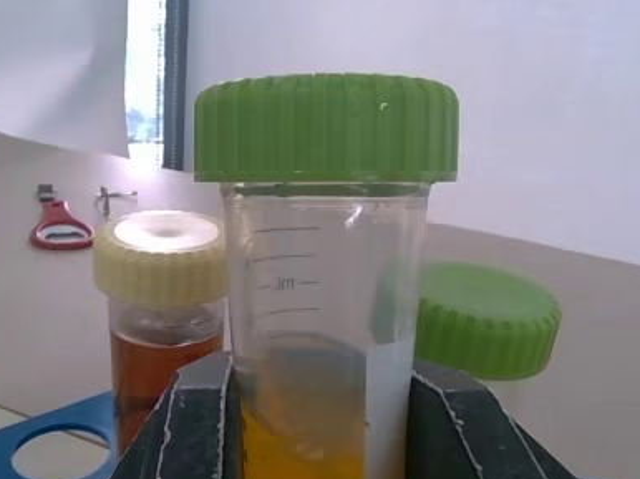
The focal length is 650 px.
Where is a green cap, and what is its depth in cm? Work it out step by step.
Location: (300, 128)
Opposite edges: (196, 128), (458, 128)
Span in the image = 458 − 196 = 262 px
Physical span ≈ 3.2 cm
Depth = focal length × physical span / span in the image = 650 × 3.2 / 262 = 7.9 cm
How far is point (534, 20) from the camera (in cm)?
73.0
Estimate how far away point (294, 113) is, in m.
0.072
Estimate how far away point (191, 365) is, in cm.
8.9
